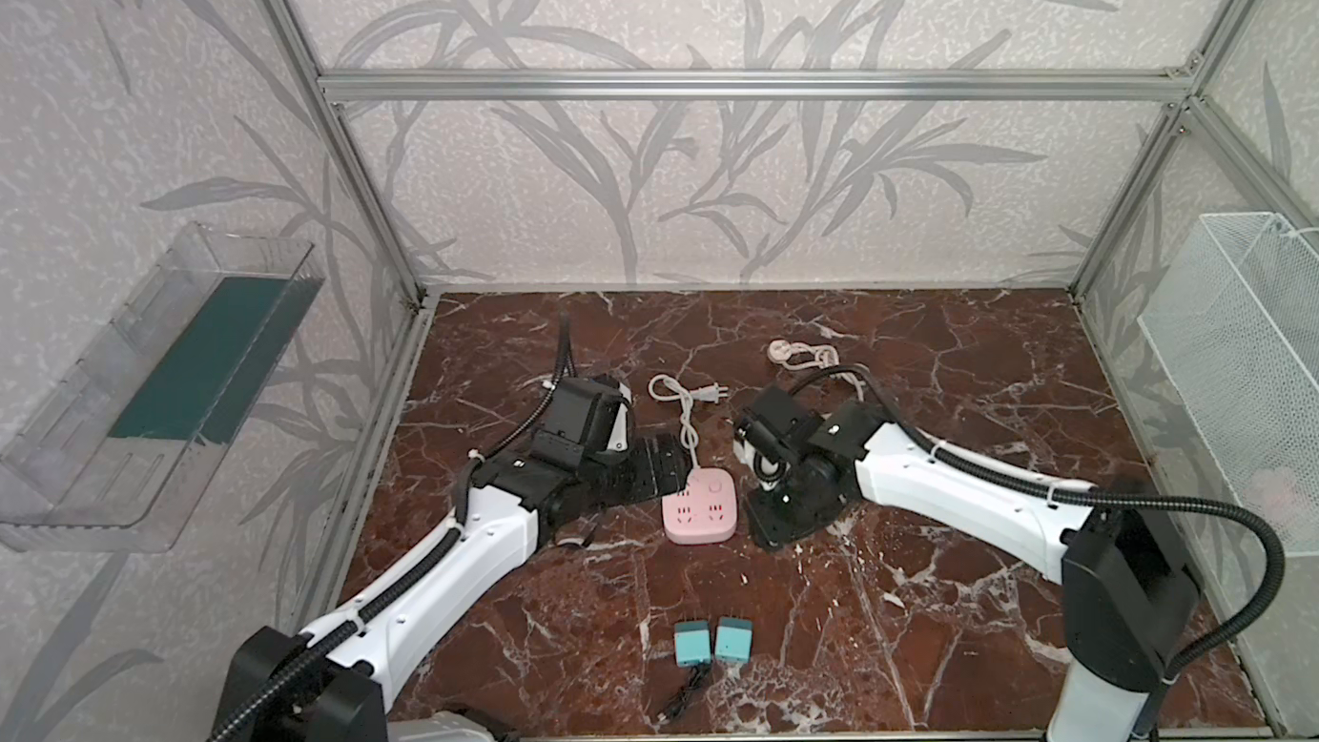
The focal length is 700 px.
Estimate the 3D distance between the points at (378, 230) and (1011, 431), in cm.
104.0
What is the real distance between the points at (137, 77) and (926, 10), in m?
0.89
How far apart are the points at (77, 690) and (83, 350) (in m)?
0.30
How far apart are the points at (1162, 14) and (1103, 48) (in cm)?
7.2
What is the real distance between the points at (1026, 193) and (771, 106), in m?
0.46
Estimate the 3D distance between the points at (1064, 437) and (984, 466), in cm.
60.5
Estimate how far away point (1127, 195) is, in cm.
111.1
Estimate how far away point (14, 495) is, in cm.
57.1
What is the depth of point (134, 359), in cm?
68.9
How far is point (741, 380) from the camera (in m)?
1.12
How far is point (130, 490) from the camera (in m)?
0.62
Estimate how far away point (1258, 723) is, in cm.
80.3
